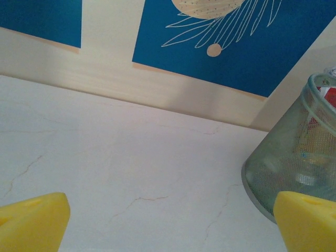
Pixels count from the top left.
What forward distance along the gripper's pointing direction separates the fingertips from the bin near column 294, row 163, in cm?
roughly 25.4 cm

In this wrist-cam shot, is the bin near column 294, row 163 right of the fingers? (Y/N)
Y

